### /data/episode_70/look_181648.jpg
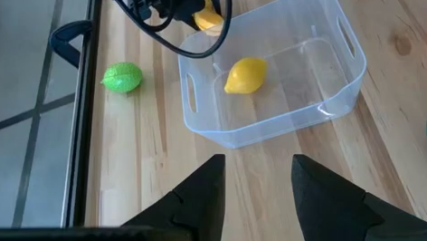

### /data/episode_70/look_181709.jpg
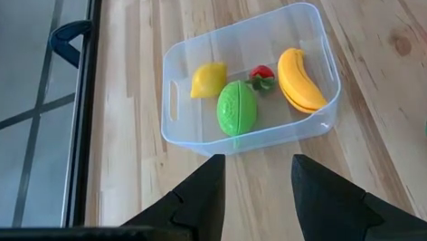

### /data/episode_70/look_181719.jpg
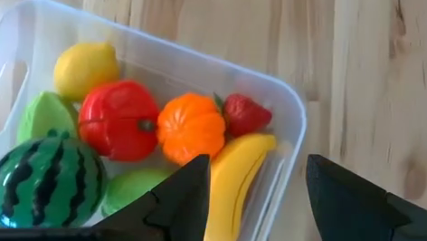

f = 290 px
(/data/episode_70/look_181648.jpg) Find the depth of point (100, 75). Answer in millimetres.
545 mm
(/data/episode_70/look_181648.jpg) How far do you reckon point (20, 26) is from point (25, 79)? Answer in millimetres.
750 mm
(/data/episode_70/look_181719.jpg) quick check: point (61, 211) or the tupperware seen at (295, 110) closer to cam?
point (61, 211)
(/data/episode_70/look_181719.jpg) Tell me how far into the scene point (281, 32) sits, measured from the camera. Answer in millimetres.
221 mm
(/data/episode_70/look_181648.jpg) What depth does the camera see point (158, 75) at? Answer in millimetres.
476 mm
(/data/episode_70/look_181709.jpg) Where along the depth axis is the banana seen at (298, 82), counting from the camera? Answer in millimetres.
329 mm
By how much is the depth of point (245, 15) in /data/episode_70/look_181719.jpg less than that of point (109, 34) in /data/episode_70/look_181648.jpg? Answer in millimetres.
353 mm
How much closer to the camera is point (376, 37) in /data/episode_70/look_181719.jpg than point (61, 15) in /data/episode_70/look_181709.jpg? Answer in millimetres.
2067 mm
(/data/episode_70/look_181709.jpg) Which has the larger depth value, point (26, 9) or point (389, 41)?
point (26, 9)
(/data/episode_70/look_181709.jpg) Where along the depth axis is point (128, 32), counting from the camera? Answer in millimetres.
547 mm
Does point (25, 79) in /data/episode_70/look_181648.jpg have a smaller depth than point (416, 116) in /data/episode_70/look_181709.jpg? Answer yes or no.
no
